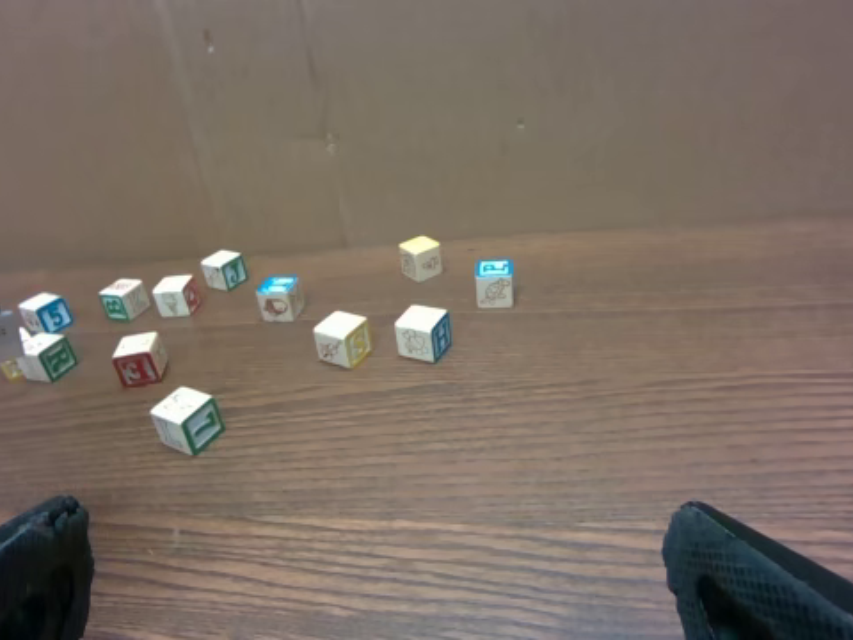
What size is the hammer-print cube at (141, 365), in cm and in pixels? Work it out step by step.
Actual size ≈ 4.1 cm
Edge pixels: (135, 334), (145, 385)
Size in the image = √((145 - 135)² + (385 - 334)²) = 52 px
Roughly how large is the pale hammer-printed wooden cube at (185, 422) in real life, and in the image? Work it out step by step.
Actual size ≈ 4.4 cm
Edge pixels: (162, 441), (213, 401)
Size in the image = √((213 - 162)² + (441 - 401)²) = 65 px
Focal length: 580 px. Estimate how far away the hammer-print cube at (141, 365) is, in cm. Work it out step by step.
Depth = focal length · actual size / size in the image = 580 · 4.1 / 52 = 45.7 cm
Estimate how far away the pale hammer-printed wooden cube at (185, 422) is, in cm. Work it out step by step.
Depth = focal length · actual size / size in the image = 580 · 4.4 / 65 = 39.3 cm
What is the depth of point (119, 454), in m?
0.388
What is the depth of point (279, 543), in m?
0.306
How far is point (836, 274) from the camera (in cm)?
46.1
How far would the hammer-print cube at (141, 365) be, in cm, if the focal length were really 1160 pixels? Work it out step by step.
Depth = focal length · actual size / size in the image = 1160 · 4.1 / 52 = 91.5 cm
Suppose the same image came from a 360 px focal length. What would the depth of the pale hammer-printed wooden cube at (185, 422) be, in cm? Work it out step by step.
Depth = focal length · actual size / size in the image = 360 · 4.4 / 65 = 24.4 cm
